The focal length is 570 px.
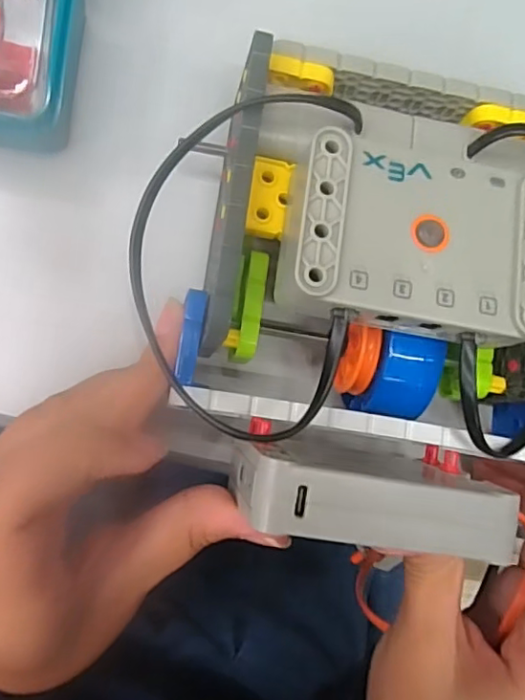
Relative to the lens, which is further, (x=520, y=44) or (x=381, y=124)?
(x=520, y=44)

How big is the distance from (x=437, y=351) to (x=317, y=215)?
60 mm

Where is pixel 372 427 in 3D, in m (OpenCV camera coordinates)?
(0.034, 0.024, 0.184)

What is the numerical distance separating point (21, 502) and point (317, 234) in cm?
10.0

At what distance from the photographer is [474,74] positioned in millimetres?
255

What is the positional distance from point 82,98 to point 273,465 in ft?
0.520

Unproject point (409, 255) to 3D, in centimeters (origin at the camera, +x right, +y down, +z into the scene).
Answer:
(4.1, -2.7, 16.2)

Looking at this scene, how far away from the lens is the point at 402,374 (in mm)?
188

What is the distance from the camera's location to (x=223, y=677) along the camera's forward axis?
1.164ft

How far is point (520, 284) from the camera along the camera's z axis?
0.166m

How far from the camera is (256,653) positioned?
14.38 inches

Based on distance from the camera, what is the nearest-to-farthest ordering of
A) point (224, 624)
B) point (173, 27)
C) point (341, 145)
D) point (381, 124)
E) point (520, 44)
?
point (341, 145)
point (381, 124)
point (173, 27)
point (520, 44)
point (224, 624)

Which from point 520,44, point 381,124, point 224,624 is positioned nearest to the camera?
point 381,124

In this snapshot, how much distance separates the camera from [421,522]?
0.534 ft

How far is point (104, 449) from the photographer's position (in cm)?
13.4

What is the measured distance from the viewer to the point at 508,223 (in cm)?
16.9

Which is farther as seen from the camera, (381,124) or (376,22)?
(376,22)

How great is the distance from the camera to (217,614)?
0.364 m

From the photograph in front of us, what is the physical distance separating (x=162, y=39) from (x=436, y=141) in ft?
0.384

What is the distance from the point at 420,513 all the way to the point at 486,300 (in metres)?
0.062

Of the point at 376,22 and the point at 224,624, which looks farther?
the point at 224,624

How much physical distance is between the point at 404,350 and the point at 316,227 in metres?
0.054

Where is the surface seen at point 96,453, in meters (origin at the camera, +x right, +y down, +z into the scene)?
(-0.039, 0.024, 0.132)
